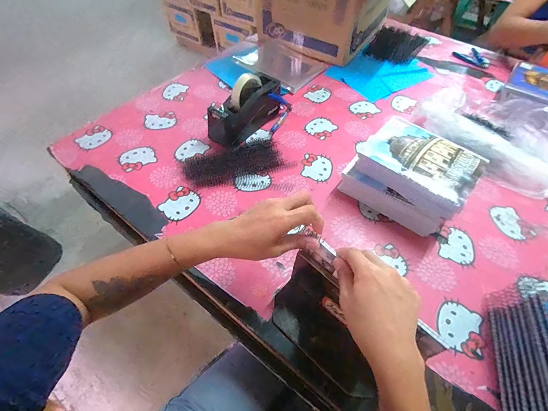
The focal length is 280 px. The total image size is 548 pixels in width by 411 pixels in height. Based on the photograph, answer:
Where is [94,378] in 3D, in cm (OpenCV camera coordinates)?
(-76.0, 73.3, 118.2)

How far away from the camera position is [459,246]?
1.775 ft

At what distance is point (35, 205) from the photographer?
1.681 metres

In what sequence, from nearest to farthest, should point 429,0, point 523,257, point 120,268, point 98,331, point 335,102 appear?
point 120,268 → point 523,257 → point 335,102 → point 98,331 → point 429,0

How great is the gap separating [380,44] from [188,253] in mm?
1048

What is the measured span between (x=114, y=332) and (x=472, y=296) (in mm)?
1348

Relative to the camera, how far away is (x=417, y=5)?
2.130 meters

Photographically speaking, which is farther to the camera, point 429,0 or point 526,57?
point 429,0

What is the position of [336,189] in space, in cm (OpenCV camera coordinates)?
(13.9, -3.6, 62.0)

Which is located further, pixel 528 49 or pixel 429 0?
pixel 429 0

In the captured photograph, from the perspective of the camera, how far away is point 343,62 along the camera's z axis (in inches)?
35.80

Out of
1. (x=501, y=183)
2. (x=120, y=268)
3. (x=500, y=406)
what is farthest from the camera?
(x=501, y=183)

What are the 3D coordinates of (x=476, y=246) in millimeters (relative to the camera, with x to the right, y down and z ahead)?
(394, 80, 544)

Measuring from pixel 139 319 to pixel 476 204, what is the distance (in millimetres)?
1332

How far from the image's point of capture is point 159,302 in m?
1.274

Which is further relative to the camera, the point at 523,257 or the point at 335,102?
the point at 335,102

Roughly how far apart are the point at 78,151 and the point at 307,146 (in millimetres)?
557

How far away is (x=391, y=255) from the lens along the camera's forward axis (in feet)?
1.738

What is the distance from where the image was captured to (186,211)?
577 millimetres

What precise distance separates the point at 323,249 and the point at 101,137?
2.125 feet

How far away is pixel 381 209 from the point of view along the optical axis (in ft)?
1.889

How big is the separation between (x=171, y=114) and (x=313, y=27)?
0.527m

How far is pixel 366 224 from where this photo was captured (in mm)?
568
